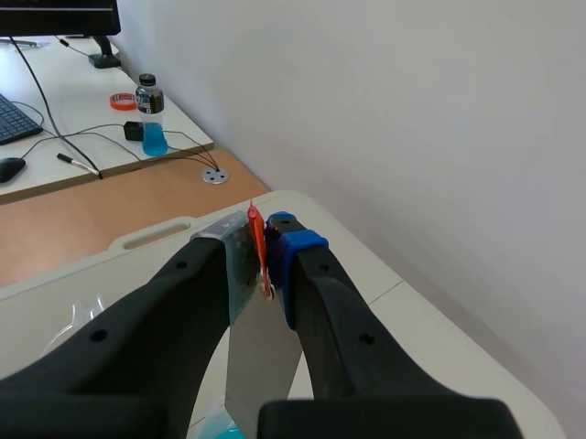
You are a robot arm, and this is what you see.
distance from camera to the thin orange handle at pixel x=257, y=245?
12.2 cm

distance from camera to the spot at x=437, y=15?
50.4 cm

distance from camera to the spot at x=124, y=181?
92.6 cm

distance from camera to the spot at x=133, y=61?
145.2 cm

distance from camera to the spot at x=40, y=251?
73.3 cm

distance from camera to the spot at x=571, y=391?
53.6 cm

